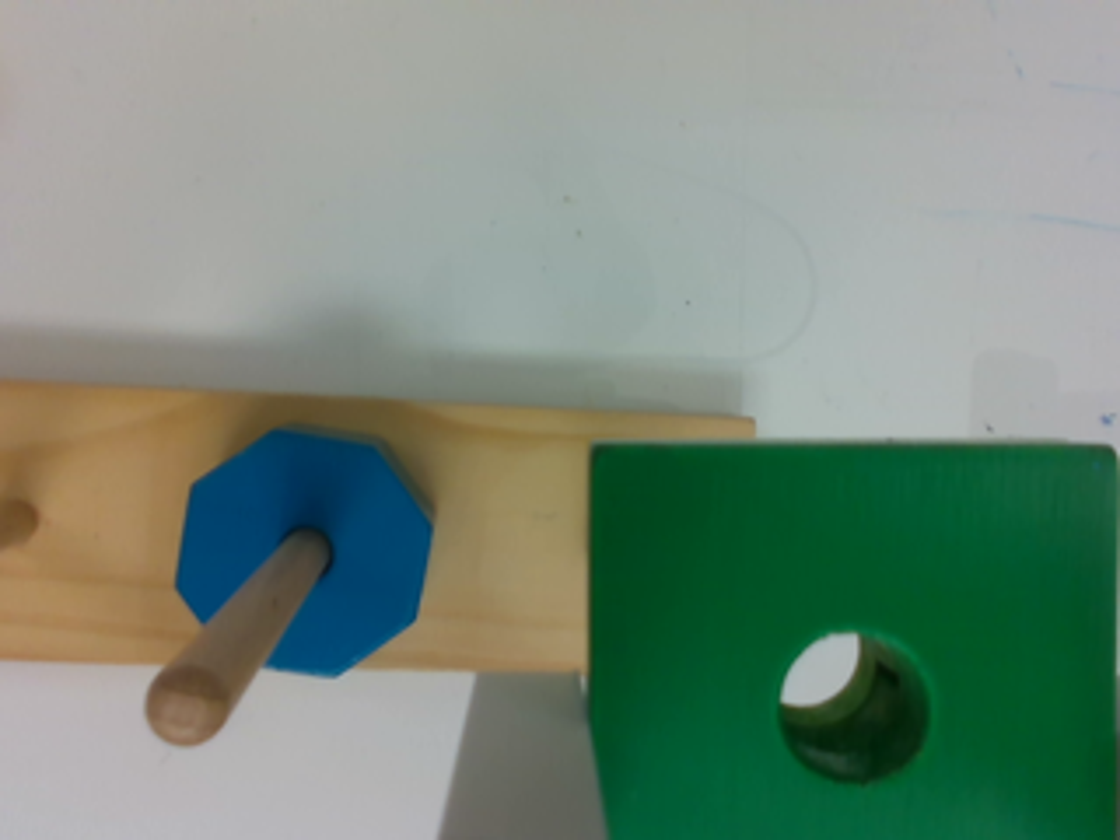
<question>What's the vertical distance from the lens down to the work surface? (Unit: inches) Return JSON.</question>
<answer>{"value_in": 14.2}</answer>
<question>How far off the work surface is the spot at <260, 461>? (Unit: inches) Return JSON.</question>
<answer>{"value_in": 2.0}</answer>
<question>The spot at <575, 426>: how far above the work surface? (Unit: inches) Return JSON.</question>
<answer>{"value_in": 0.7}</answer>
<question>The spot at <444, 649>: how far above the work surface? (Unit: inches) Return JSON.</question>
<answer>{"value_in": 0.7}</answer>
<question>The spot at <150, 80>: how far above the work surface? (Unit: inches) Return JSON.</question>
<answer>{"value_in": 0.0}</answer>
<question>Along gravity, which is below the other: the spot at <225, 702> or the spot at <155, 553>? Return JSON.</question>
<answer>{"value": "spot at <155, 553>"}</answer>
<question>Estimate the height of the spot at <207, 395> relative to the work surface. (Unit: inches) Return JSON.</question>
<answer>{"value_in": 0.7}</answer>
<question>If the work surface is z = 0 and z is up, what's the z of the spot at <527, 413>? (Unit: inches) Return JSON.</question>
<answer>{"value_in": 0.7}</answer>
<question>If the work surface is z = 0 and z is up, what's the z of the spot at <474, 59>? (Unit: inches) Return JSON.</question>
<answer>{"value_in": 0.0}</answer>
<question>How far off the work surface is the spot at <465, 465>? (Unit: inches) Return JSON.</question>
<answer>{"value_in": 0.7}</answer>
